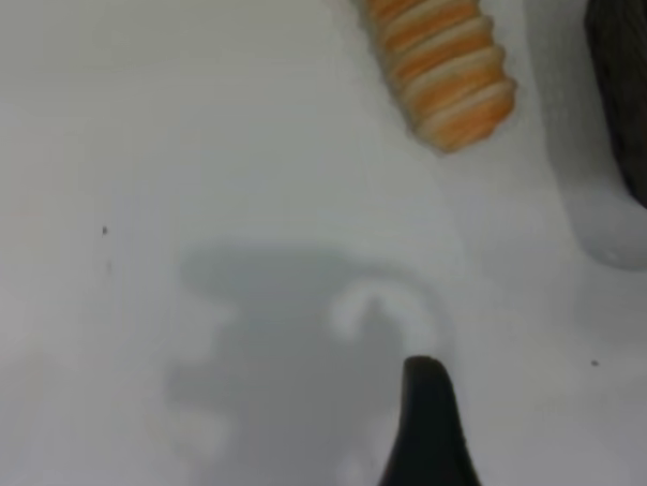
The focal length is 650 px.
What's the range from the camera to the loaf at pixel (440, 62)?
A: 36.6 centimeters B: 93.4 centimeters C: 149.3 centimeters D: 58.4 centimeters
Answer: A
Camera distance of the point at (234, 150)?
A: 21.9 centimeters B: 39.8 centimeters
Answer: B
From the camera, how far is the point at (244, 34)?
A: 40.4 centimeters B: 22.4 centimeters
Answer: A
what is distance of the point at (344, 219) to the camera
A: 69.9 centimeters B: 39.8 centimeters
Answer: B
